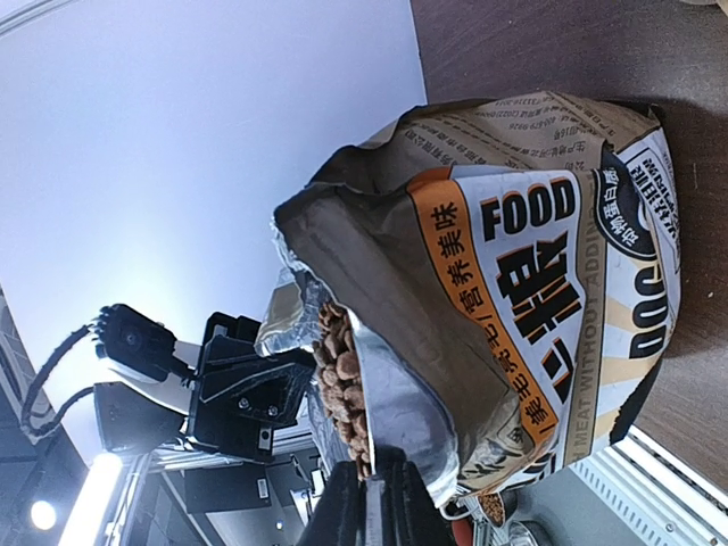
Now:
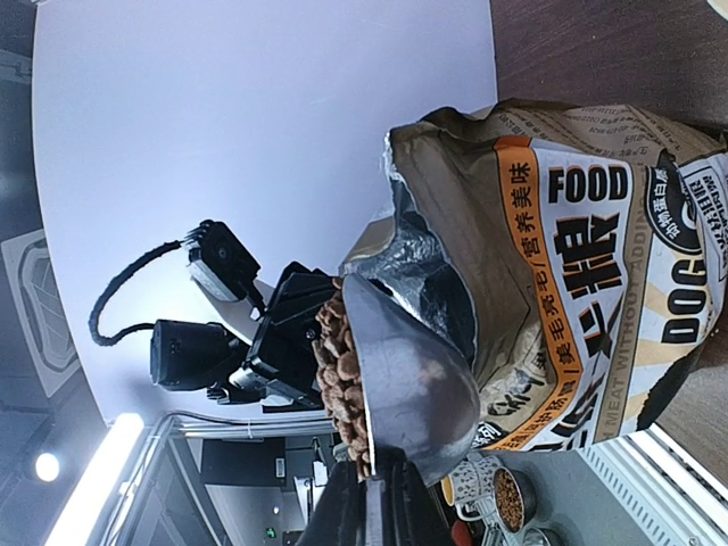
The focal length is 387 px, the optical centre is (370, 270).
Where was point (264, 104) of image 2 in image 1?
[193, 132]
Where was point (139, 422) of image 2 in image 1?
[117, 461]
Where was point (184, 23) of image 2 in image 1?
[108, 60]
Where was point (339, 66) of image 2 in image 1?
[263, 84]
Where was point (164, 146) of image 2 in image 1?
[102, 186]
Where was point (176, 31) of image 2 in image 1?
[101, 69]
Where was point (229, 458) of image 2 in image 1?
[211, 486]
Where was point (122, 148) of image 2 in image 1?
[62, 193]
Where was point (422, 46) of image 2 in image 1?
[345, 52]
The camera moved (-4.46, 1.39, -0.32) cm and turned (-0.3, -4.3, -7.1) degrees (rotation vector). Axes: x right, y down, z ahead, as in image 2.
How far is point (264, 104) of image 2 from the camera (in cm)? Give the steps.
Match in image 1: (193, 132)
Lens distortion: too large to triangulate
Estimated depth ≈ 61.8 cm
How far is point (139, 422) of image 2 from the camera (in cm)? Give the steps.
Match in image 1: (117, 461)
Lens distortion: too large to triangulate
Estimated depth ≈ 67.8 cm
